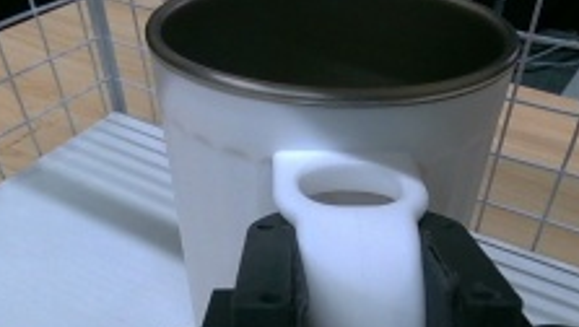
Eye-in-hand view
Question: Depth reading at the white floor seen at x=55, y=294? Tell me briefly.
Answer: The z-distance from the camera to the white floor seen at x=55, y=294 is 23.6 centimeters.

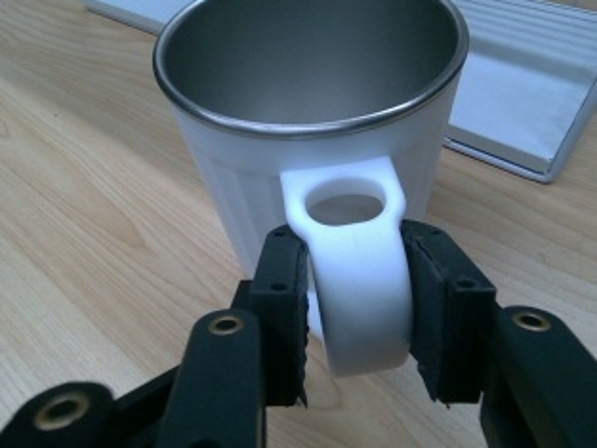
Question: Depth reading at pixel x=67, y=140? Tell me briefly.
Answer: The z-distance from the camera to pixel x=67, y=140 is 26.1 centimeters.

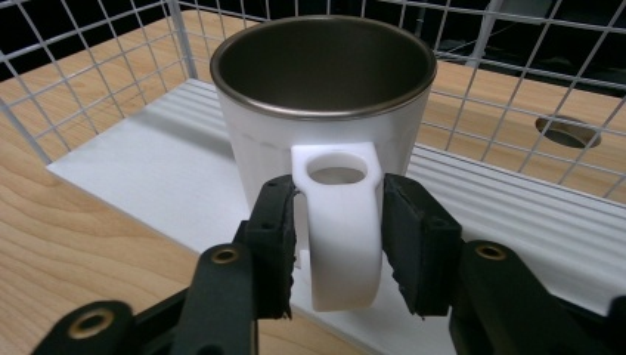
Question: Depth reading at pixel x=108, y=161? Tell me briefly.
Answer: The z-distance from the camera to pixel x=108, y=161 is 23.8 centimeters.

